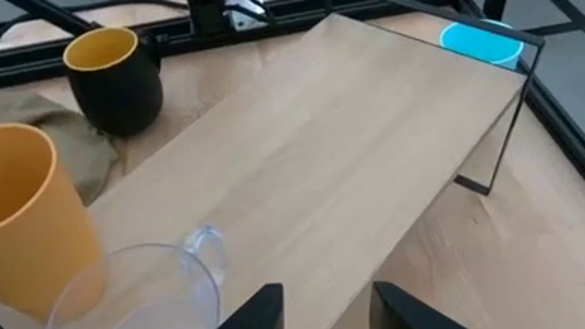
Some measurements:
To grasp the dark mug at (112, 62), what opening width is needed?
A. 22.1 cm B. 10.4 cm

B. 10.4 cm

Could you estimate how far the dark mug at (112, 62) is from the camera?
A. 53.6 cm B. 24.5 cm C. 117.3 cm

A. 53.6 cm

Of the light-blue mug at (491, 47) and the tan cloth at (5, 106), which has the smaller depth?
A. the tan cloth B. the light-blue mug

B. the light-blue mug

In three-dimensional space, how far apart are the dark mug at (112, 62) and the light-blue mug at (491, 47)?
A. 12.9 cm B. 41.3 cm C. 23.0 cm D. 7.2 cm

B. 41.3 cm

